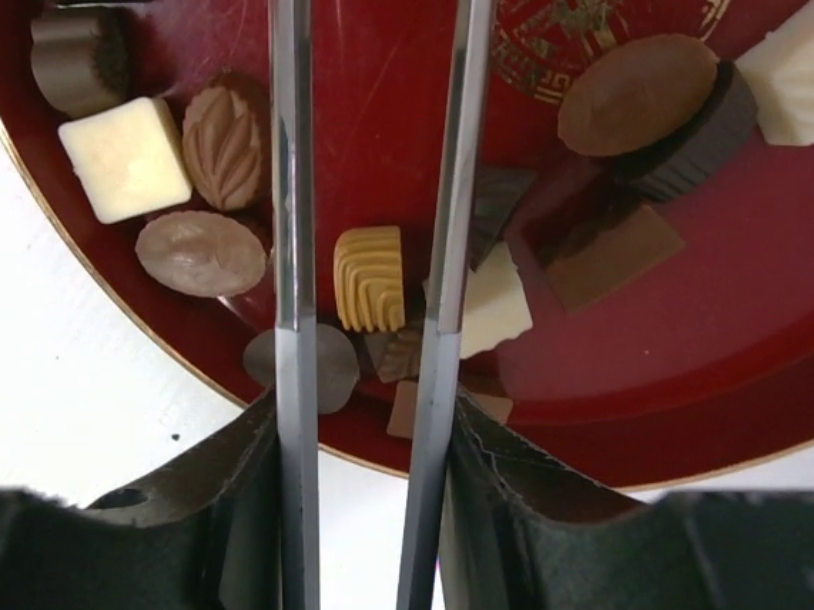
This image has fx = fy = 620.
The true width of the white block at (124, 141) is 28 mm.
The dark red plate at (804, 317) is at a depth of 192 mm.
